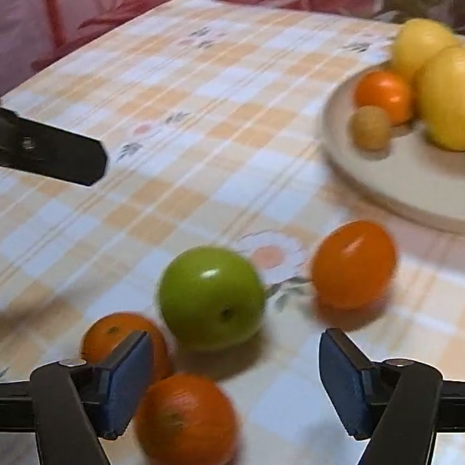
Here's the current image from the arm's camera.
From this view, does the green fruit at (211, 296) appear wider than 0.027 m? Return a boolean.
Answer:
true
Tell me whether the green fruit at (211, 296) needs to go down or up in the image to reach the beige plate at (432, 186).
Answer:
up
Which way across the photo must the green fruit at (211, 296) be dragged so that it reaches the lemon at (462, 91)? Answer right or left.
Answer:
right
in the frame, does the beige plate at (432, 186) sit left or right of the green fruit at (211, 296)?
Answer:
right
Down or up in the picture: which way must the beige plate at (432, 186) go to end up at the lemon?
Answer:
up
